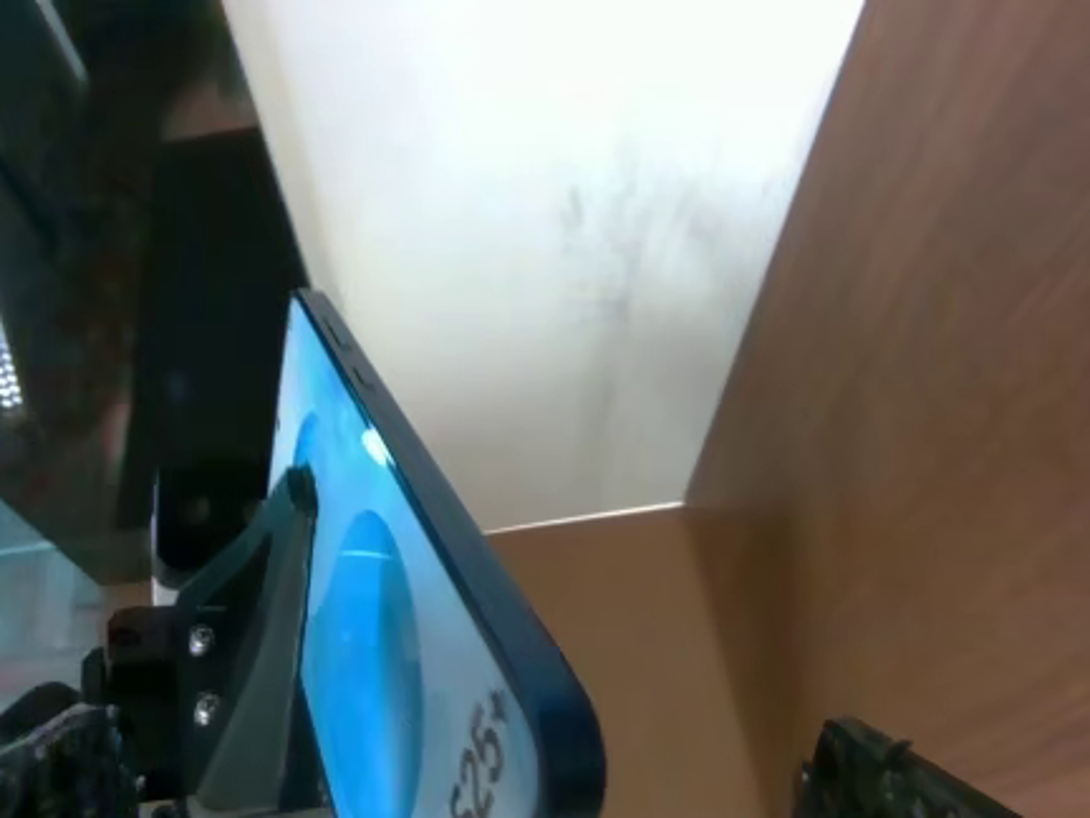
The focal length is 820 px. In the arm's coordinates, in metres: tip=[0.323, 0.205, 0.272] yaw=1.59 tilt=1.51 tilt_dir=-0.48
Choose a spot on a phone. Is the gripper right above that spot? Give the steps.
Phone: at (447, 705)
Where the gripper would land: (470, 753)
Error right in the image ≈ -0.003 m
Error up in the image ≈ -0.007 m (measured parallel to the ground, though from here the point appears above the landing spot)
Image right, in the arm's axes = (cos(yaw), sin(yaw)) = (cos(1.59), sin(1.59)) = (-0.019, 1.000)
Image up, in the arm's axes = (-sin(yaw), cos(yaw)) = (-1.000, -0.019)
Move = error right · image right + error up · image up = -0.003 · (-0.019, 1.000) + (-0.007) · (-1.000, -0.019) = (0.007, -0.003) m
New position = tip + move = (0.323, 0.205) + (0.007, -0.003) = (0.330, 0.202) m
Length of the move = √(0.007² + (-0.003)²) = 0.008 m
Lined up (within 0.02 m)? 0.008 < 0.02, so yes
